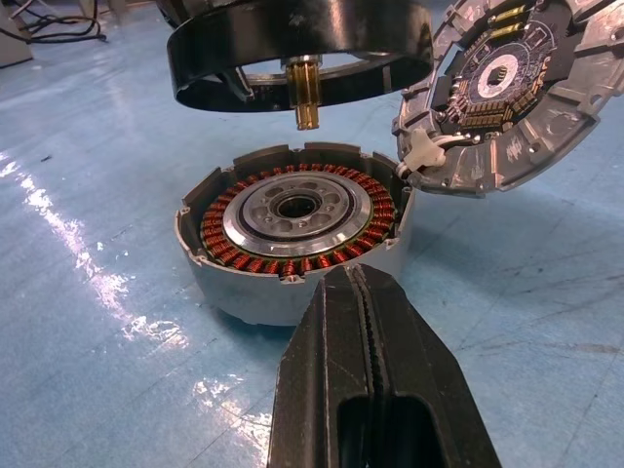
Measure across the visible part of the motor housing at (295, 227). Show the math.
True size: about 9.2 cm
Edge pixels: (195, 275), (399, 179)
Size in pixels = sqrt((399 - 195)^2 + (275 - 179)^2) = 225 px
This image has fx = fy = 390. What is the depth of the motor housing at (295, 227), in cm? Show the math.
Depth = focal length * true size / size in pixels = 390 * 9.2 / 225 = 15.9 cm
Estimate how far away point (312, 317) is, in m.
0.075
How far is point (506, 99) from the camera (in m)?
0.131
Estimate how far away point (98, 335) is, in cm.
15.8
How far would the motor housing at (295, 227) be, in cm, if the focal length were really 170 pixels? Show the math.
Depth = focal length * true size / size in pixels = 170 * 9.2 / 225 = 7.0 cm
